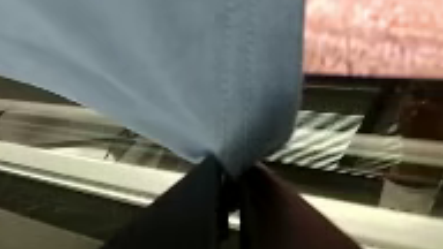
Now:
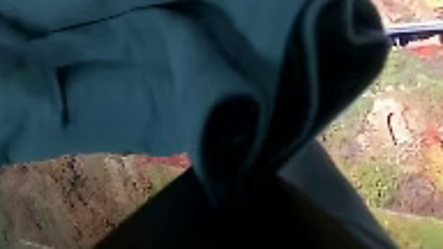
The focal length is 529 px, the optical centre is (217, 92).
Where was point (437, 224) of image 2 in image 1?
out of view
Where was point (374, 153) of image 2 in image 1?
out of view
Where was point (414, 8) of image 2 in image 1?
out of view
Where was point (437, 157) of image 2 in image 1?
out of view
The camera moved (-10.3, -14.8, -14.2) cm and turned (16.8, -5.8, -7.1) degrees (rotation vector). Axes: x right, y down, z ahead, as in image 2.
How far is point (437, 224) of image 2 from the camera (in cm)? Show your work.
Match in image 1: out of view, so can't triangulate
Estimated depth ≈ 35.5 cm
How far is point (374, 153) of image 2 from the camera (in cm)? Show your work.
Match in image 1: out of view, so can't triangulate
Estimated depth ≈ 36.4 cm
